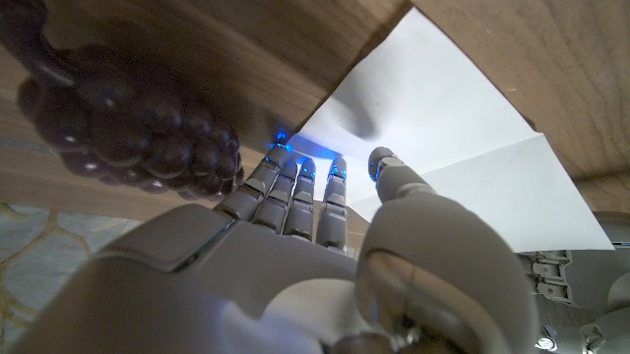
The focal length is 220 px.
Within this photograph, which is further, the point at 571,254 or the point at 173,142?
the point at 571,254

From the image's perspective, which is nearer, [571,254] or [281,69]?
[281,69]

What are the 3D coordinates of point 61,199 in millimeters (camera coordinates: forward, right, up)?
(307, -358, -18)

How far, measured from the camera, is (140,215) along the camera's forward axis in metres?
0.377

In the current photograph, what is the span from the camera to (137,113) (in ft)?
0.290

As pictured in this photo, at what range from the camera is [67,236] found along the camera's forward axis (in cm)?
35.3

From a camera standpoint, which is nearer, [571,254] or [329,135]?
[329,135]

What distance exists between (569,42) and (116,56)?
0.197 m

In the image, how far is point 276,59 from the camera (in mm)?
110

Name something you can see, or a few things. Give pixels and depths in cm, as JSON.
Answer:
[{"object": "paper", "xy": [444, 147], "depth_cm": 17.5}, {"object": "dark purple toy grapes", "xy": [129, 117], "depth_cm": 8.6}]

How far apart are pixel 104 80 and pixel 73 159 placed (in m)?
0.032

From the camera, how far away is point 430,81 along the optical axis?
12.0 centimetres

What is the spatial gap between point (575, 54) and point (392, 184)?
0.108 m

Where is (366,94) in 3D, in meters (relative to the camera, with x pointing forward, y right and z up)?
(0.129, 0.028, 0.049)

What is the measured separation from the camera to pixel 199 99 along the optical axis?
0.121 metres

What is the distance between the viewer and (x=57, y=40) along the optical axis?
0.102 meters

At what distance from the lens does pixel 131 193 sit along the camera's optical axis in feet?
0.928

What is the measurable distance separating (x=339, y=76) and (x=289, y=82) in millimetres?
27
